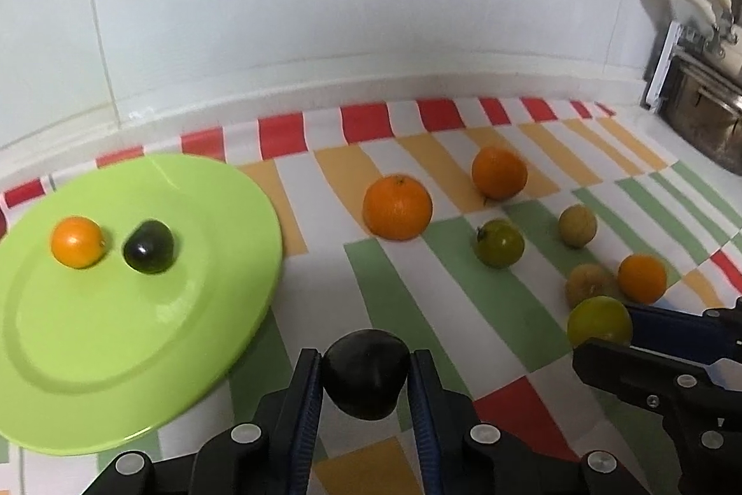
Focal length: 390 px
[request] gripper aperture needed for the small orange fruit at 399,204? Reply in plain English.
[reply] roughly 4.0 centimeters
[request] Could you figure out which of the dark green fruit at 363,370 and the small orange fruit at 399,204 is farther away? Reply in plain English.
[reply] Looks like the small orange fruit.
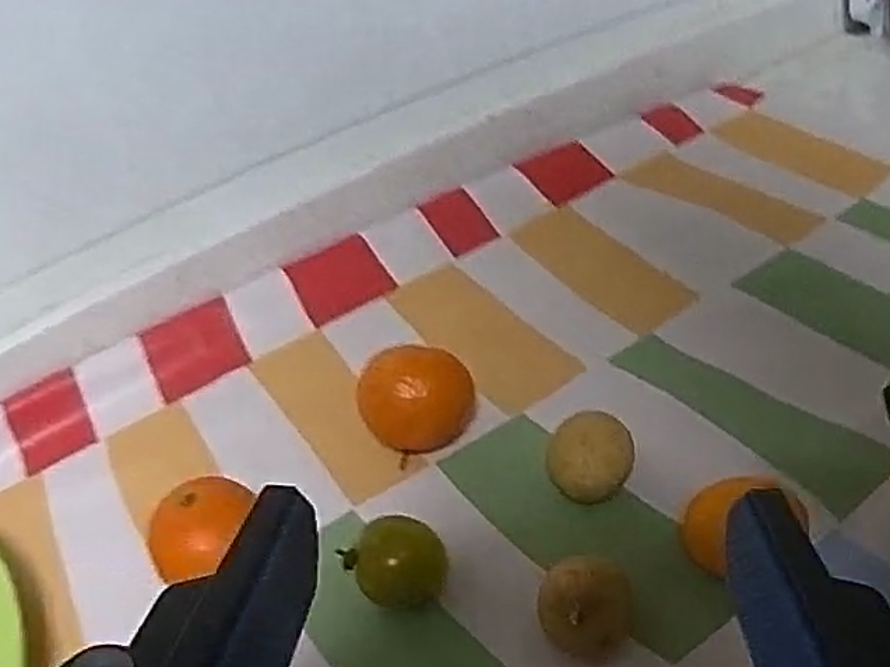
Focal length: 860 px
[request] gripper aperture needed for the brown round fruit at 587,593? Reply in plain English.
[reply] roughly 2.5 centimeters
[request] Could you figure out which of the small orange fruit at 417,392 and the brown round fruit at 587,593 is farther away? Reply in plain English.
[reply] Looks like the small orange fruit.
